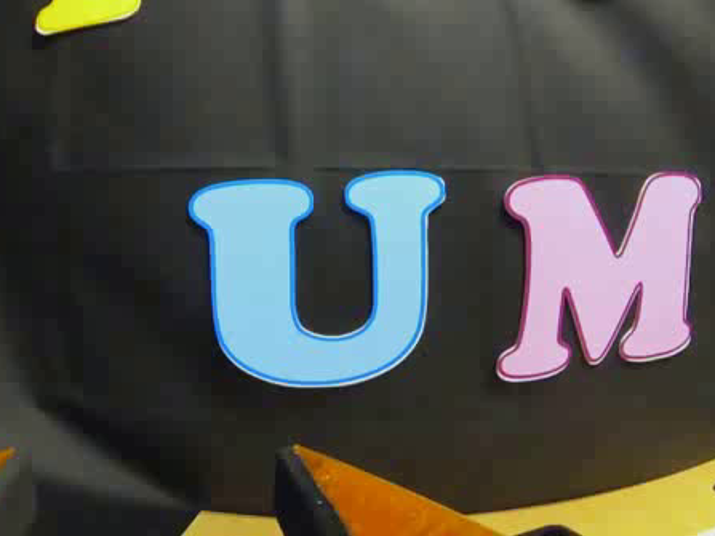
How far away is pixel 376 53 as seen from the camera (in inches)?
23.54

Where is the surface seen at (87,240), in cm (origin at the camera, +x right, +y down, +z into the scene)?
(-35.4, -3.8, 60.5)

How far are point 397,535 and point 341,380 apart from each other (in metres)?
0.570

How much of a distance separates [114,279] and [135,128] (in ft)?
0.761

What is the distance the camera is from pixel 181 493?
0.774 metres

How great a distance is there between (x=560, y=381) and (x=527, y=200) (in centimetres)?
30.5

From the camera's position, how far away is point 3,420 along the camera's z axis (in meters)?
0.633

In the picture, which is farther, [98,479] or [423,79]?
[98,479]

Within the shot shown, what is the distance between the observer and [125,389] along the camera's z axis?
2.188 feet

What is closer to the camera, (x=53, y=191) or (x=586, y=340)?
(x=53, y=191)

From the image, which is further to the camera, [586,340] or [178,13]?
[586,340]

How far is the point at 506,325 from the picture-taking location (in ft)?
2.229

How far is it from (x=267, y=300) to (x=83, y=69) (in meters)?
0.430

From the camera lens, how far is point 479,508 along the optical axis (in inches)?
31.43

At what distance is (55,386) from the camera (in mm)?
663

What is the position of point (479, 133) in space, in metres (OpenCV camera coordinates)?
(0.163, -0.181, 0.617)

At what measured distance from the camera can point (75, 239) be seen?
605 millimetres
